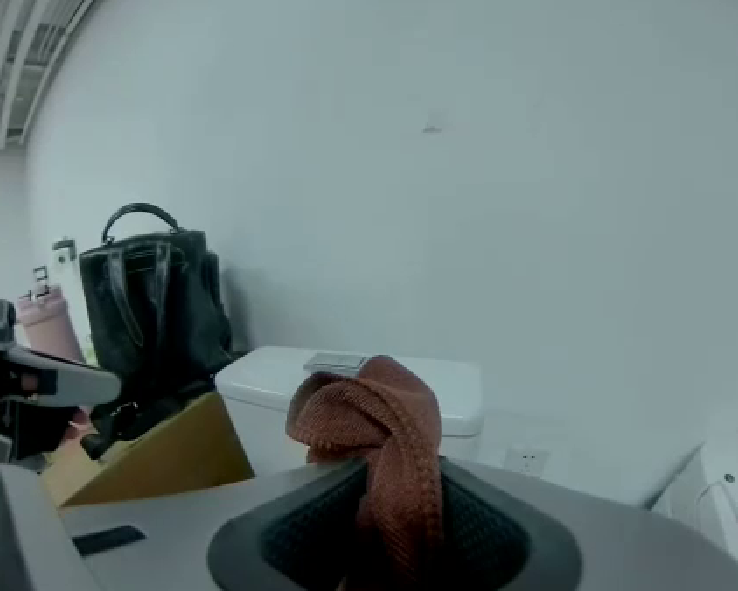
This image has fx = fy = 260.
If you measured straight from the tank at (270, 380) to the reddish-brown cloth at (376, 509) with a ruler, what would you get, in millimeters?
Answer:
~282 mm
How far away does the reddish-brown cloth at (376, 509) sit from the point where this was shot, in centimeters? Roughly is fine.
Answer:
~8 cm
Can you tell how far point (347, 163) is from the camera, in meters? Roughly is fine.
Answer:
~0.43 m
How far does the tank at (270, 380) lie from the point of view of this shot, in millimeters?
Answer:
~326 mm
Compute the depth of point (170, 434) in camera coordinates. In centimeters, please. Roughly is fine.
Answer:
~35 cm
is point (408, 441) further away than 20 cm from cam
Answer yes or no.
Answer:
no
